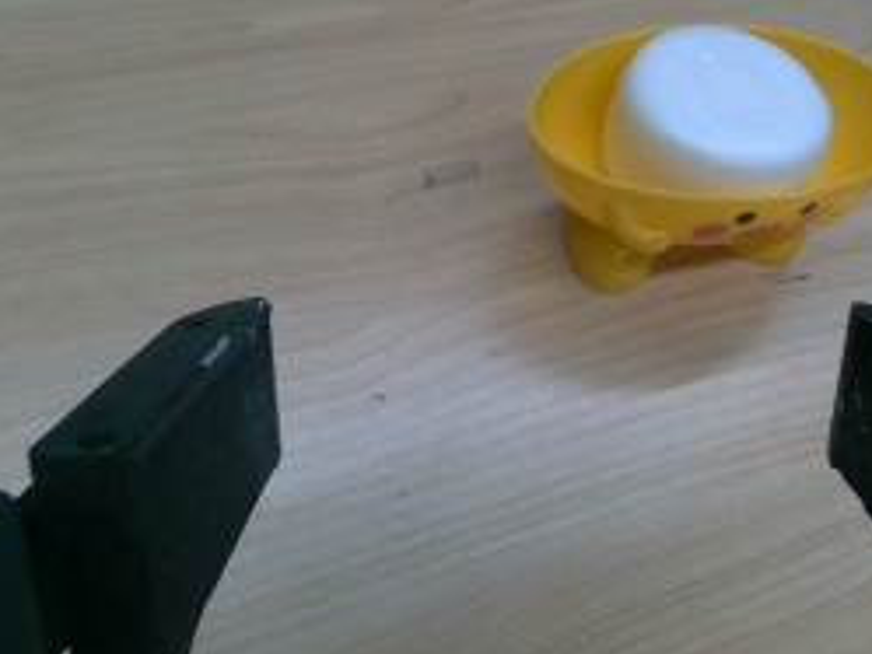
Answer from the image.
The small yellow bowl at pixel (863, 162) — depth?
A. 236 mm
B. 428 mm
A
Estimate the white soap at pixel (712, 103)'s real width, not how big it looks in the image.
A. 65 mm
B. 257 mm
C. 129 mm
A
Need depth of the white soap at pixel (712, 103) from the camera.
A. 219 mm
B. 30 mm
C. 58 mm
D. 113 mm
A
